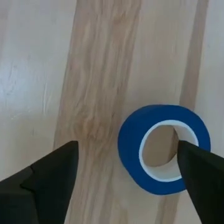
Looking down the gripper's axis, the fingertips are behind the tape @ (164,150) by 0.045m.
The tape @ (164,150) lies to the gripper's right.
